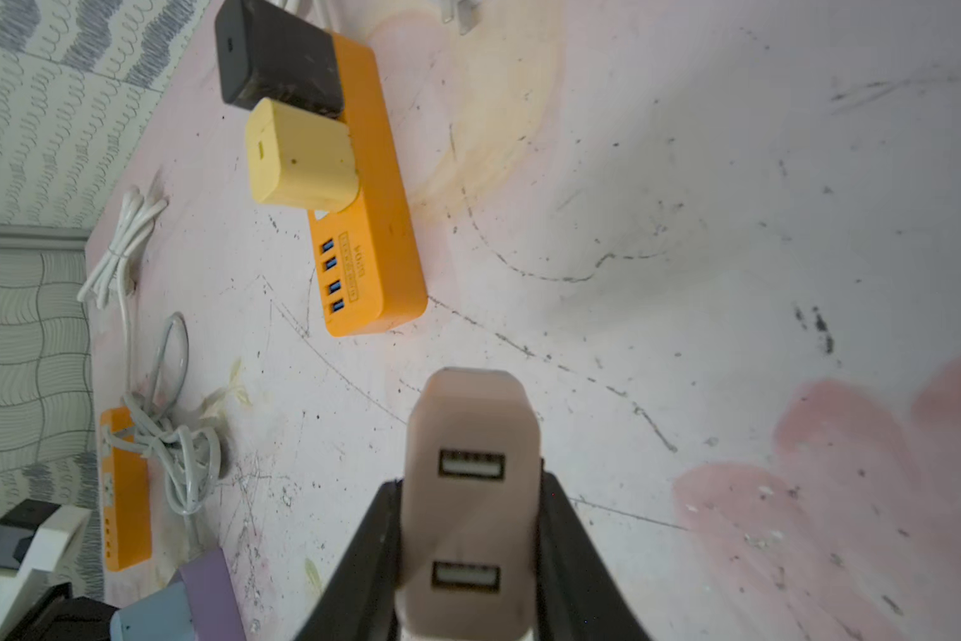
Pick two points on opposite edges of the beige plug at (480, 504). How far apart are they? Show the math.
True span ≈ 2.6 cm
Opposite edges: (401, 500), (537, 508)
Span in pixels = √((537 − 401)² + (508 − 500)²) = 136 px
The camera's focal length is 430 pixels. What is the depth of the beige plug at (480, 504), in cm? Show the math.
Depth = focal length × true span ÷ span in pixels = 430 × 2.6 ÷ 136 = 8.2 cm
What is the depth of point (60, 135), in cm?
55.4
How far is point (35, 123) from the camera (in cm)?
52.7
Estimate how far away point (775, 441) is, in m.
0.13
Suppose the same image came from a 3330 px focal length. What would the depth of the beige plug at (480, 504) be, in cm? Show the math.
Depth = focal length × true span ÷ span in pixels = 3330 × 2.6 ÷ 136 = 63.7 cm
